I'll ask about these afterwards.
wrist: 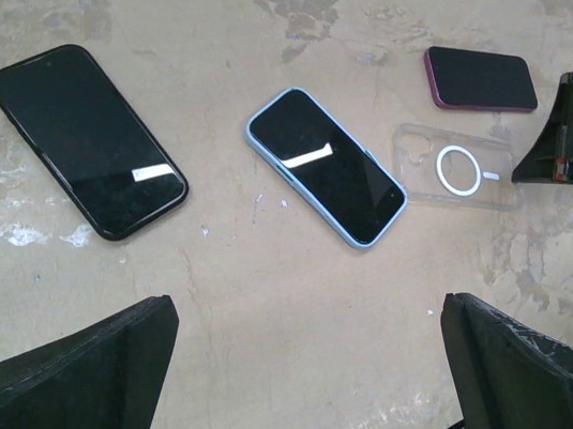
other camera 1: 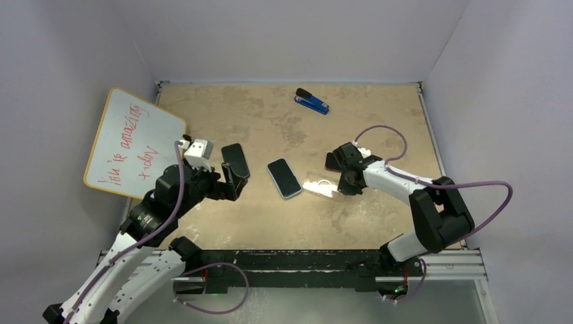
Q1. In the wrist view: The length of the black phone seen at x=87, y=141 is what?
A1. 152 millimeters

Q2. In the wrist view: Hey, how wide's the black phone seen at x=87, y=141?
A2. 75 millimeters

